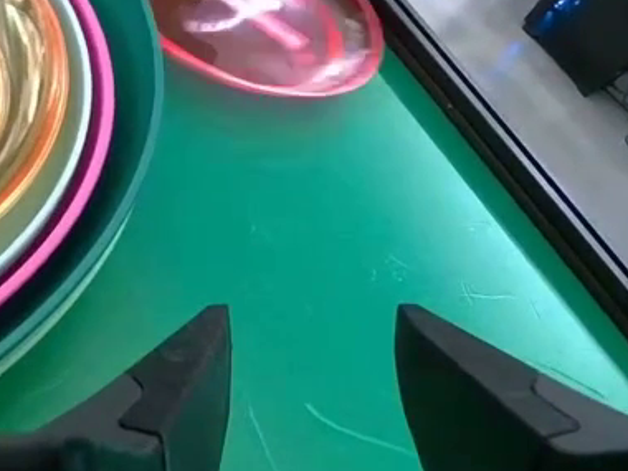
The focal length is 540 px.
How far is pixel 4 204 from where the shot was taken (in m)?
0.123

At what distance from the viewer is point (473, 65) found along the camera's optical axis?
220.7 centimetres

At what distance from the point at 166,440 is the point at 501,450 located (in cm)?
4.2

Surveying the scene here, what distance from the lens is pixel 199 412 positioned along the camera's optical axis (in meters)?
0.075

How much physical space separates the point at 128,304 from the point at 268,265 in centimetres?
5.6

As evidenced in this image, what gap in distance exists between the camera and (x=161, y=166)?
0.206m

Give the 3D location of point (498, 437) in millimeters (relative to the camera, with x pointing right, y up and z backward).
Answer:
(24, -26, -71)

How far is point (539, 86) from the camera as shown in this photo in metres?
2.348

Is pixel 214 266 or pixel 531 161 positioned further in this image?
pixel 531 161

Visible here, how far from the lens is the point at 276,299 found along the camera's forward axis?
198 millimetres

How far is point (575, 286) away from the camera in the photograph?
284mm

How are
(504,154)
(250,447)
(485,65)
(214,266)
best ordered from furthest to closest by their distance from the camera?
(485,65)
(504,154)
(214,266)
(250,447)

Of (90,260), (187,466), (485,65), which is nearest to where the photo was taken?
(187,466)

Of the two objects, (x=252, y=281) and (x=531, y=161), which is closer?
(x=252, y=281)

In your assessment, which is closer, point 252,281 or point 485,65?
point 252,281

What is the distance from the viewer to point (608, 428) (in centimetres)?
6.4

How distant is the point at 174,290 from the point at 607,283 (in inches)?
8.68

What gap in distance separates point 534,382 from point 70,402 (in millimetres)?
127

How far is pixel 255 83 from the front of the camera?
24.8 centimetres

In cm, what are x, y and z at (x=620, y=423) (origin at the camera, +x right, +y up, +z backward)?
(3.6, -2.2, -6.6)

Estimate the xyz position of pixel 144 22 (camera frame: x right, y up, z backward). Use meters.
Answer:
(-0.054, 0.068, -0.169)

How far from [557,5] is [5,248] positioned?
9.226ft
